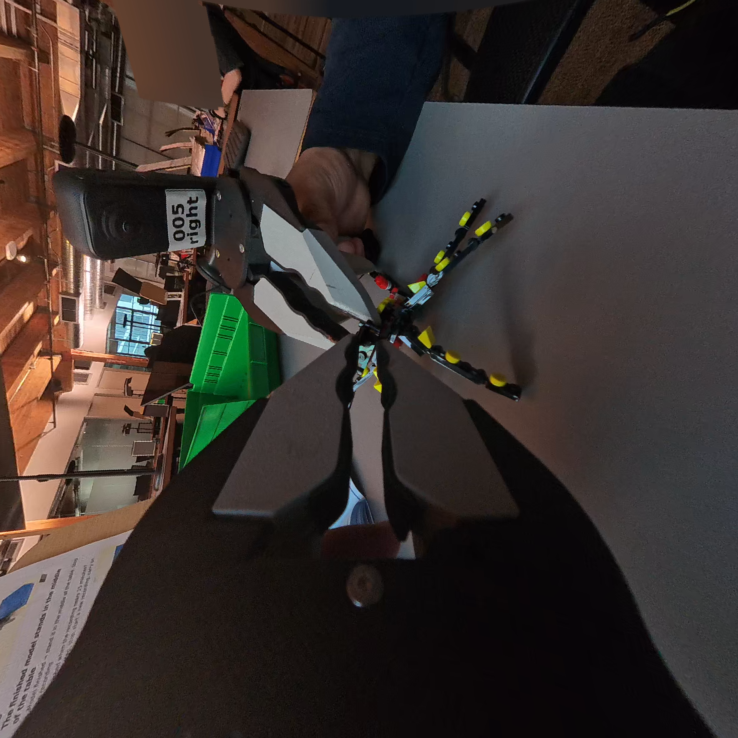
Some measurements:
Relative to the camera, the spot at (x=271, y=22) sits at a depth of 269.6 centimetres.
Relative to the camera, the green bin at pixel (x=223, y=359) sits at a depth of 60.4 centimetres.
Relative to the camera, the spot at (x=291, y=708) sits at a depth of 3.9 centimetres.
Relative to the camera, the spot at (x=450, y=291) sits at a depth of 20.0 centimetres.
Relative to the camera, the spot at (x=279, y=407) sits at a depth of 9.2 centimetres.
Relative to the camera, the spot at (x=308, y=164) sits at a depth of 22.8 centimetres.
